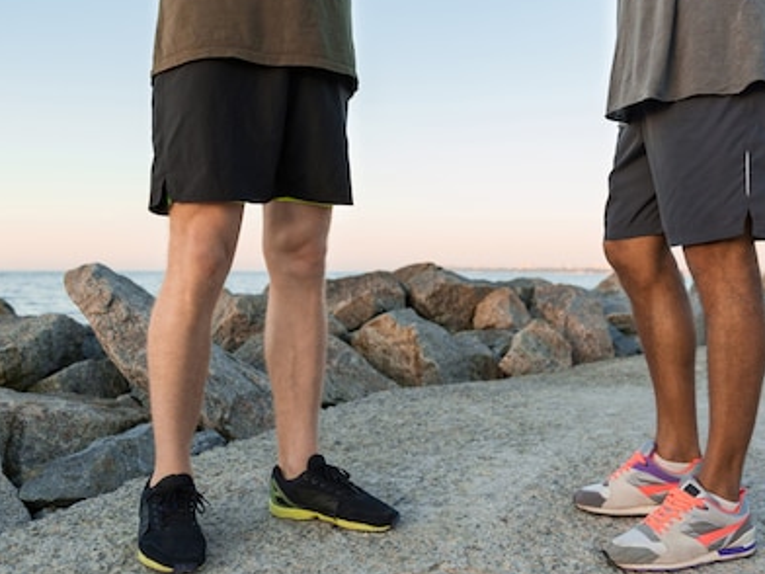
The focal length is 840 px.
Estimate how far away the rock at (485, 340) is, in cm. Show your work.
Opposite edges: (453, 335), (512, 340)
Real size ~ 36.1 cm
Apparent size = sqrt((512 - 453)**2 + (340 - 335)**2) = 59 px
Distance from the camera = focal length * real size / apparent size = 840 * 36.1 / 59 = 514.0 cm
